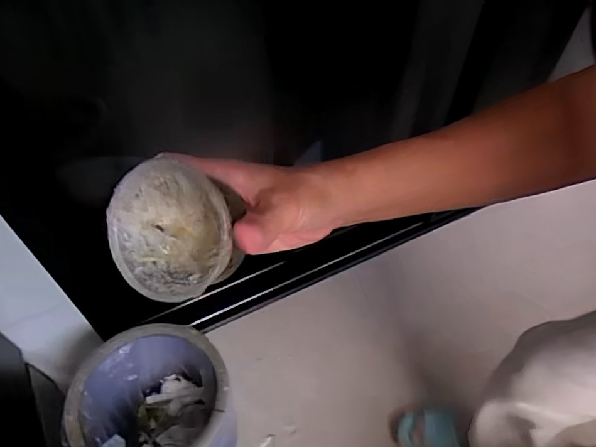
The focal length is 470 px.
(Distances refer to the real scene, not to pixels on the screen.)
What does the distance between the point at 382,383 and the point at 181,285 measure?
41.63 inches

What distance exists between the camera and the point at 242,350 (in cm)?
104.6

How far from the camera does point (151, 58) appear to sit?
1.77 meters

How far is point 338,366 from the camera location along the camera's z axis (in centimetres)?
117.2

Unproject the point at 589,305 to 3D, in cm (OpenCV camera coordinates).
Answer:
(77.1, 21.6, 120.4)

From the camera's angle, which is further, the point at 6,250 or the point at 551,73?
the point at 551,73

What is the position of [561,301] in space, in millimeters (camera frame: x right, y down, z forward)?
(707, 208, 1222)

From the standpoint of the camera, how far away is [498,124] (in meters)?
0.33

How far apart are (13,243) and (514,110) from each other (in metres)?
0.65

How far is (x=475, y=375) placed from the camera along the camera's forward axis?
122.5 cm

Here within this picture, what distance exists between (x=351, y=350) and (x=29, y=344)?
71.0 cm

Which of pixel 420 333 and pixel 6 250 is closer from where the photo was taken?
pixel 6 250

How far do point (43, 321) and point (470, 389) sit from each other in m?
1.02

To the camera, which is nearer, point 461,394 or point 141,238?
point 141,238

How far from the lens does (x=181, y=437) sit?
82.7 centimetres

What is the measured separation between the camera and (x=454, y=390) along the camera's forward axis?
1.21 m

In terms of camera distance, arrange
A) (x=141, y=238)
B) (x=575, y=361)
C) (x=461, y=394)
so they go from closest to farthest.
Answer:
(x=141, y=238)
(x=575, y=361)
(x=461, y=394)

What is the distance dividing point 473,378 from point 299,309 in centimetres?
52.2

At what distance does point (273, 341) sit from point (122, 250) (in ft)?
2.82

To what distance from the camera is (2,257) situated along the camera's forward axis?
68.0cm

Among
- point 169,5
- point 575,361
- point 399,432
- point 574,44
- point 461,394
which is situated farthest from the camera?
point 169,5

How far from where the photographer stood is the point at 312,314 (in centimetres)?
114.9

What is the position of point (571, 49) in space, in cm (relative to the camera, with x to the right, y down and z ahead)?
(63.2, -40.2, 110.1)
